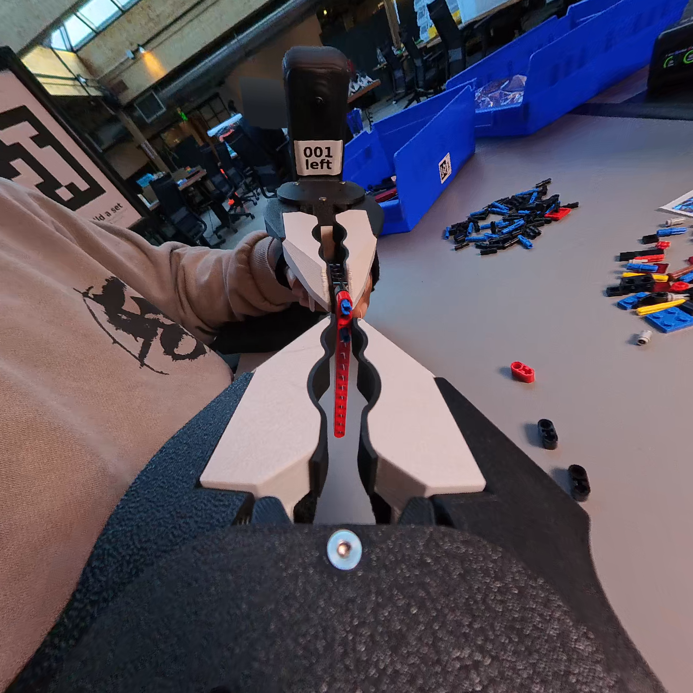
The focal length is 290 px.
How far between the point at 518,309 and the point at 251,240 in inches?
11.51

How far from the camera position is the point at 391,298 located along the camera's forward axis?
328mm

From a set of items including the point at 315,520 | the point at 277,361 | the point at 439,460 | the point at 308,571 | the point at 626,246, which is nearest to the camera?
the point at 308,571

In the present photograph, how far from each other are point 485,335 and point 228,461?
222mm

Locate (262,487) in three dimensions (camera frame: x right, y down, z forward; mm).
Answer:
(-18, 31, 63)

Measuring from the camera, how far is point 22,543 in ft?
0.525

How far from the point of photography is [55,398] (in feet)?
0.679

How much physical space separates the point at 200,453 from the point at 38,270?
321 millimetres

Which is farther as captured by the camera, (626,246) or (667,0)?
(667,0)

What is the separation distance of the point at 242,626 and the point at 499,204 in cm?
42.9

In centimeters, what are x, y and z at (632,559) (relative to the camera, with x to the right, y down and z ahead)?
(12.1, 9.0, 12.3)

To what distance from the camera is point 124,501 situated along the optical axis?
0.061 m

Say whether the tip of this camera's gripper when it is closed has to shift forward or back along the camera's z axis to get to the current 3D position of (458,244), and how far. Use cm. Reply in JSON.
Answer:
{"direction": "forward", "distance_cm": 18.7}

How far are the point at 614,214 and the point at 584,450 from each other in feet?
0.799

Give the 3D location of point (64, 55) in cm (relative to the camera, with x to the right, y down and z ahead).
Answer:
(-465.7, -480.0, 480.0)

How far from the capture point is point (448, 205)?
43.1 centimetres

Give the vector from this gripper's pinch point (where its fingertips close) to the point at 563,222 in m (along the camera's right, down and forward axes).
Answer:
(0.218, -0.110, 0.139)

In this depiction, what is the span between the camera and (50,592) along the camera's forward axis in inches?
6.23

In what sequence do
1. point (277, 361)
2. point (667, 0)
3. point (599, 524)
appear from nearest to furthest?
point (277, 361) < point (599, 524) < point (667, 0)

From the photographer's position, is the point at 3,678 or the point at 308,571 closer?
the point at 308,571

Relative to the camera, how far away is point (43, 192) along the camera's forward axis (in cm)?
52.0

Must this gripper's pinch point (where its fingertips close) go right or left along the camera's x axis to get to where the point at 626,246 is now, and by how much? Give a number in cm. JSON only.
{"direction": "right", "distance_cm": 22.9}

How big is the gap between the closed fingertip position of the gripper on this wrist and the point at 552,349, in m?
0.154

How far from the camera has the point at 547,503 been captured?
0.198 feet

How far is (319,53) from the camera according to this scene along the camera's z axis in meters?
0.192

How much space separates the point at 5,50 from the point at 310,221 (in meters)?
0.717

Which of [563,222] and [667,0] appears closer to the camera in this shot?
[563,222]
